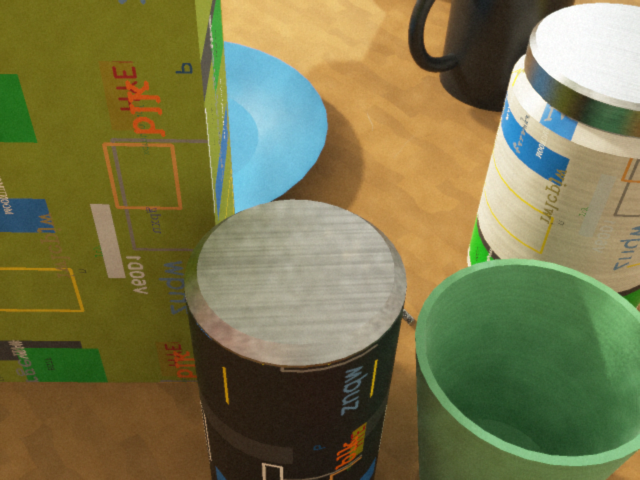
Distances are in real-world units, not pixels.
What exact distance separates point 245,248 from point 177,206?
4.6cm

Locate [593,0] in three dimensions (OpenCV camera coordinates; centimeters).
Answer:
(22.4, -19.6, 60.7)

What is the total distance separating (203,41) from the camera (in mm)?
223

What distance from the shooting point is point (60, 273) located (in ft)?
0.916

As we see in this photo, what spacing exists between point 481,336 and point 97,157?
0.515 ft

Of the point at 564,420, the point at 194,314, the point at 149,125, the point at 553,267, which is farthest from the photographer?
the point at 564,420

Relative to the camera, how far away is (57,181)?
0.812ft

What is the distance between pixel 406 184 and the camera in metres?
0.434

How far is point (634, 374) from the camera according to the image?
0.254m

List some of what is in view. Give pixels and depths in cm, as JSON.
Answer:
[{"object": "can", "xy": [294, 340], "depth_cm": 19.8}]

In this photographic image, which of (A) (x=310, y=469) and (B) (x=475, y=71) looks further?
(B) (x=475, y=71)

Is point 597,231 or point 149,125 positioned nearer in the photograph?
point 149,125

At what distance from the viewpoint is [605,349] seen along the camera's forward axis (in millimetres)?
267

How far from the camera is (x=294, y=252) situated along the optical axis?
0.727ft

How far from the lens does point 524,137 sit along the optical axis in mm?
300

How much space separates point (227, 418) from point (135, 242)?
0.254 feet

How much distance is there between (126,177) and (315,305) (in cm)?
8.4

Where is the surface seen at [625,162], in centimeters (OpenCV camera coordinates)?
(11.4, -2.9, 27.7)
